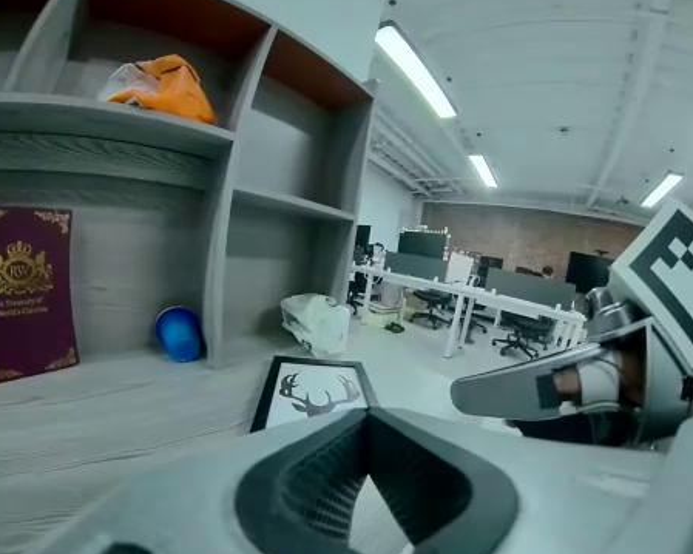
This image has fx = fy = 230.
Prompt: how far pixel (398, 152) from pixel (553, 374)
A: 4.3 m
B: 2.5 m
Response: A: 4.3 m

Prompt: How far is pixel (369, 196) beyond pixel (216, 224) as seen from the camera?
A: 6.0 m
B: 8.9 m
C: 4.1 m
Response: C: 4.1 m

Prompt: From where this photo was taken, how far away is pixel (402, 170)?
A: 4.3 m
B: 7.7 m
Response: A: 4.3 m

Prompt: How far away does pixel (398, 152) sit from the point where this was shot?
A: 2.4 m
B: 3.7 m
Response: B: 3.7 m

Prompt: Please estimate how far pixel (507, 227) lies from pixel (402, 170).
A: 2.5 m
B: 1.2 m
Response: A: 2.5 m

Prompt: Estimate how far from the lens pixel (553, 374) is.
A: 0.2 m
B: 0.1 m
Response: B: 0.1 m

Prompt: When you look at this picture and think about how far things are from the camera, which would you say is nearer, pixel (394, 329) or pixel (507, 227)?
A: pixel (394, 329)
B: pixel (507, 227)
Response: A: pixel (394, 329)

